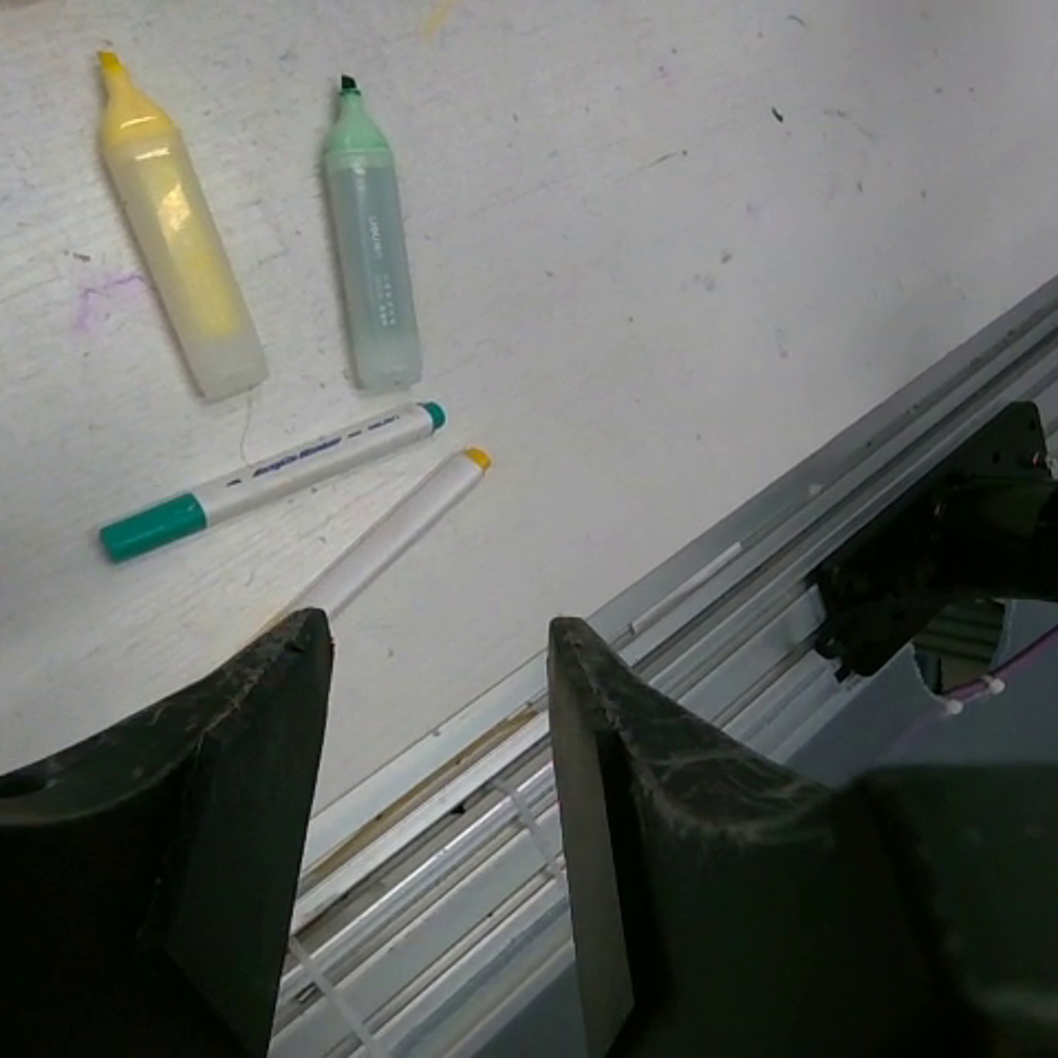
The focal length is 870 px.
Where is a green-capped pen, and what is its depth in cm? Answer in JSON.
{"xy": [267, 483], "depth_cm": 28.2}
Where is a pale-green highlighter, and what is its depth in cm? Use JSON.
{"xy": [369, 245], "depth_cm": 28.8}
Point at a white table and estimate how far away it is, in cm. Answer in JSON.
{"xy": [770, 199], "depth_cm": 39.6}
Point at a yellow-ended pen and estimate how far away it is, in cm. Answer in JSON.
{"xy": [397, 532], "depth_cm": 31.0}
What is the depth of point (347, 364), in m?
0.303
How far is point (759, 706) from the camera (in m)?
0.426
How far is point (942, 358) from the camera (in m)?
0.471
